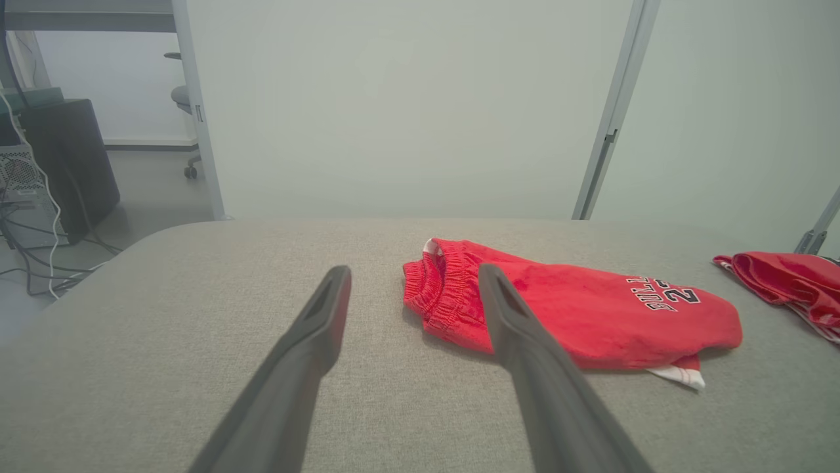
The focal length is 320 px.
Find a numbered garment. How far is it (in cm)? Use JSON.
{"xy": [631, 322], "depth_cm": 28.1}
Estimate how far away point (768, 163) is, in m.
0.967
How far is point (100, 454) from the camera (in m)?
0.187
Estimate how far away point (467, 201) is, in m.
0.876
